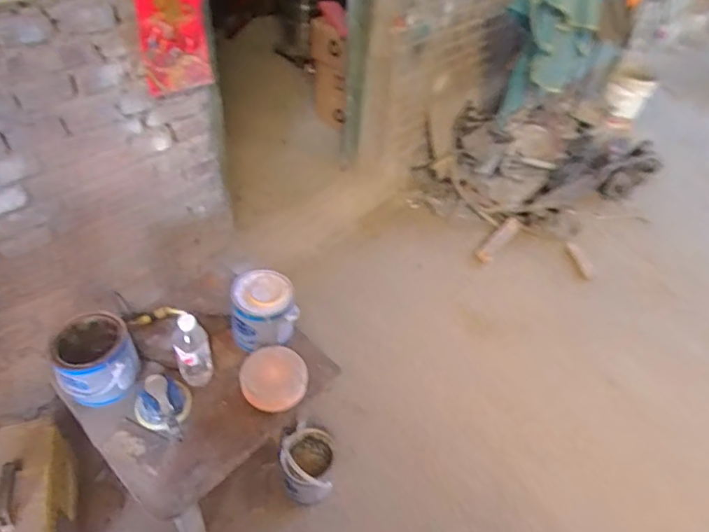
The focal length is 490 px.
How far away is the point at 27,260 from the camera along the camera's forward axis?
128.1 cm

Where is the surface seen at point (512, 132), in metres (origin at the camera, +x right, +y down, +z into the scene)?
(0.825, -0.695, 2.569)

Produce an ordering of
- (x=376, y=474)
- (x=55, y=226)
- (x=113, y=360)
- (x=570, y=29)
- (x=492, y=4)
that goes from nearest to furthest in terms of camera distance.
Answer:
(x=113, y=360)
(x=55, y=226)
(x=376, y=474)
(x=570, y=29)
(x=492, y=4)

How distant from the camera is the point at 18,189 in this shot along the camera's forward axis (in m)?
1.162

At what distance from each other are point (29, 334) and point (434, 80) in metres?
2.021

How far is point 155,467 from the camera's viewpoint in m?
1.091

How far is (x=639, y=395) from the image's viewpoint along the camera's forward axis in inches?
71.99

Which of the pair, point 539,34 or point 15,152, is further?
point 539,34

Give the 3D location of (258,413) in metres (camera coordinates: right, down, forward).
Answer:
(-0.224, 0.345, 1.152)

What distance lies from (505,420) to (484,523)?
14.22 inches

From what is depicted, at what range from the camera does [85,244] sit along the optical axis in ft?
4.534

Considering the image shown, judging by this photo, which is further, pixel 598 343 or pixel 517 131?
pixel 517 131

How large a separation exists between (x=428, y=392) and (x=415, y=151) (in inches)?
54.38

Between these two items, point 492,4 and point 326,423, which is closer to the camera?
point 326,423

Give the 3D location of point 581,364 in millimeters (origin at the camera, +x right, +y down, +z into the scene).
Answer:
(874, 379, 1900)

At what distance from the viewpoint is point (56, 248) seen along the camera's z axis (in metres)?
1.326

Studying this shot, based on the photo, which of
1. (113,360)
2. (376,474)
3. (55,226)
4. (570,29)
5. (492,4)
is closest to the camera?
(113,360)

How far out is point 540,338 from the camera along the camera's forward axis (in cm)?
197.5

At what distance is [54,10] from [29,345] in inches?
36.24

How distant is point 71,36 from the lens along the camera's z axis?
1.115 meters

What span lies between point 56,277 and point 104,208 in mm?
239

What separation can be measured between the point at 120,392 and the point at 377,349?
3.328ft

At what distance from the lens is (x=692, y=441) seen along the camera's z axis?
1.710 m
